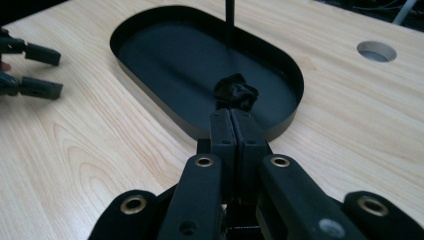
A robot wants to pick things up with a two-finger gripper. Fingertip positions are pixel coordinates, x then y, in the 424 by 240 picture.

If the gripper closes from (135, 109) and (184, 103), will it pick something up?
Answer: Yes

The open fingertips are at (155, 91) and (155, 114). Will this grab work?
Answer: No

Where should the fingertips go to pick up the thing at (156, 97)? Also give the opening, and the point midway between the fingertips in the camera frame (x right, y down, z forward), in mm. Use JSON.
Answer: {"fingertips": [[146, 107], [163, 95]], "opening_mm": 25, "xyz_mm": [-69, -22, 264]}

